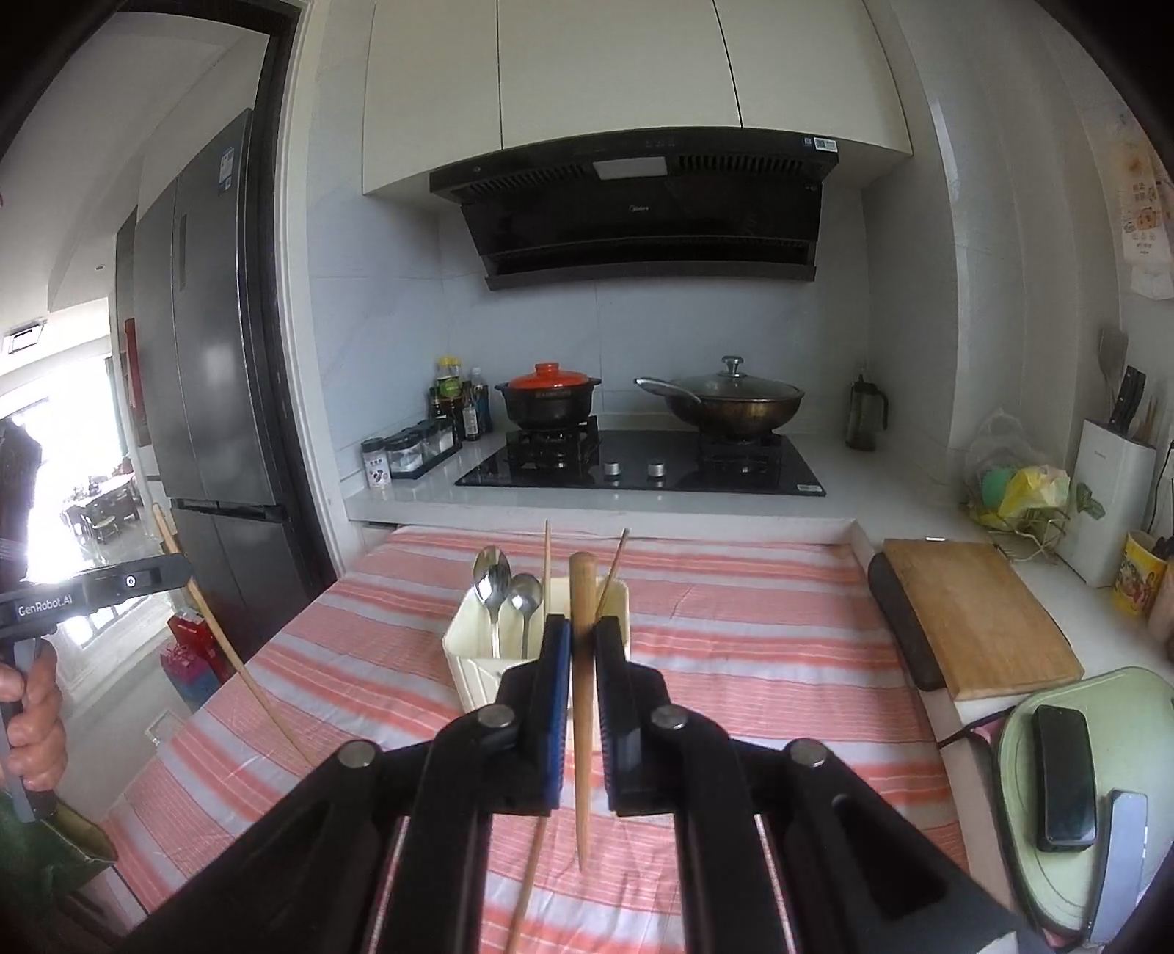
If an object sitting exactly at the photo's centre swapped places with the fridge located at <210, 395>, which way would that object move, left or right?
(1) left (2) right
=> (1)
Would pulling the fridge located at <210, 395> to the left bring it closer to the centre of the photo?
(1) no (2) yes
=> (1)
